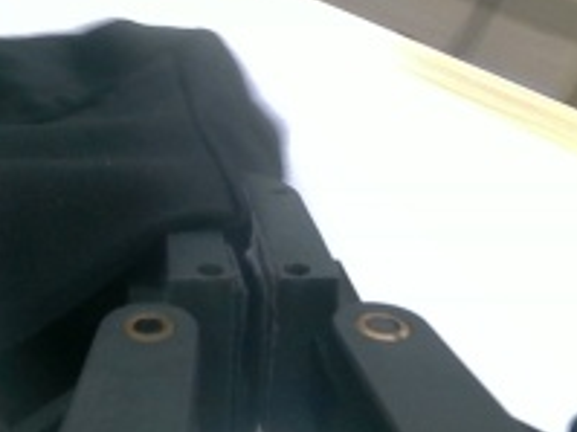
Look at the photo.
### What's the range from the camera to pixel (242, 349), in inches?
3.4

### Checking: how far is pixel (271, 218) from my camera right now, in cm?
9.8

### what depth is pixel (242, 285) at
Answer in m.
0.086

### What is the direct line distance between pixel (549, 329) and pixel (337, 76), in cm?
17.4

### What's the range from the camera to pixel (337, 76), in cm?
35.6

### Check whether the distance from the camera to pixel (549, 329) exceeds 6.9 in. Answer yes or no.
Yes

